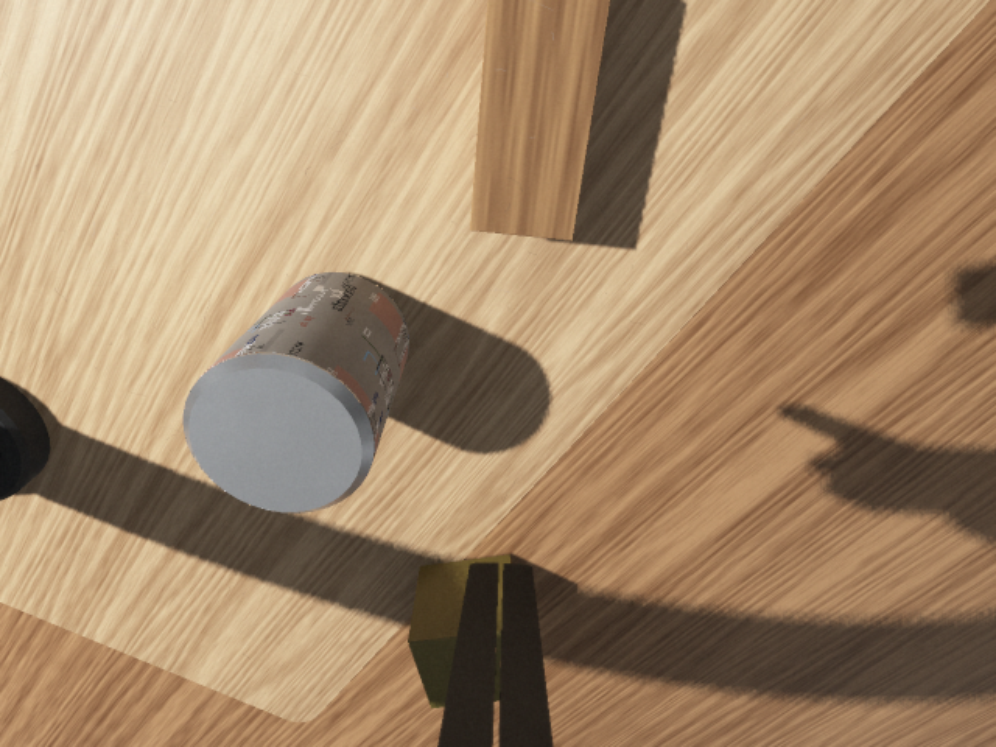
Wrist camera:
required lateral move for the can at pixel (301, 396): left
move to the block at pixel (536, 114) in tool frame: right by 0 inches, up by 3 inches and forward by 6 inches
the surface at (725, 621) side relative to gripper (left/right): right
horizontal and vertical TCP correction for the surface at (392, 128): left by 2 inches and up by 3 inches
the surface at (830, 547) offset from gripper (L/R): right by 9 inches
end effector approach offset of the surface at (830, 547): 9 inches
